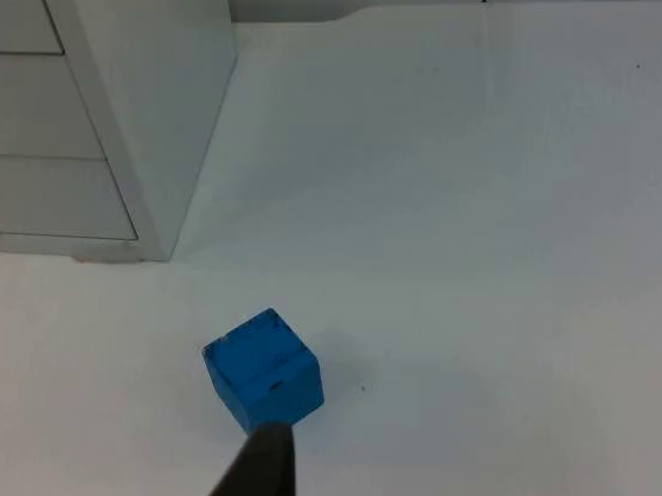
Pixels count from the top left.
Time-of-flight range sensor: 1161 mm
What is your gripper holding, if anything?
Nothing that I can see.
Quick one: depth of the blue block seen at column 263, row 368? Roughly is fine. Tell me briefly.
Looks like 398 mm.
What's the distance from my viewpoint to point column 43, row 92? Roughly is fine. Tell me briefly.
Close to 416 mm.
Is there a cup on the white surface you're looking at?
No, I don't see a cup there.
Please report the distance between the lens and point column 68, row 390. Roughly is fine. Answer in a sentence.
It's roughly 454 mm from the lens.
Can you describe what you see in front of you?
I see a blue block with slightly chipped edges resting on a plain white surface. A grey cabinet with drawer-like panels stands at the upper left, and a dark, blurry shape that looks like part of my gripper pokes in from the bottom. The rest of the surface is mostly empty.
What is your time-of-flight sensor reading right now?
1161 mm
